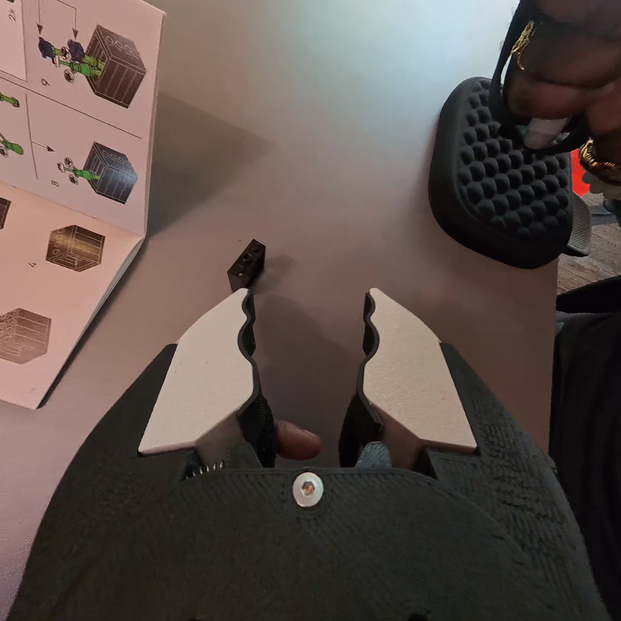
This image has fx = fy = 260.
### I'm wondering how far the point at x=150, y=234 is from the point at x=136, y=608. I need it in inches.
approx. 6.6 in

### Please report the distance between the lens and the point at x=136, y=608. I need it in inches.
approx. 1.5 in

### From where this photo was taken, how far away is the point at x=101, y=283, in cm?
approx. 14.3 cm

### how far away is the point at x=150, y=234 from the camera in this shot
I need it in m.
approx. 0.160 m

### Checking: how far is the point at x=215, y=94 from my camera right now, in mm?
approx. 197 mm

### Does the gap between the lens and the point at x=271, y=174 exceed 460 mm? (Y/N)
N

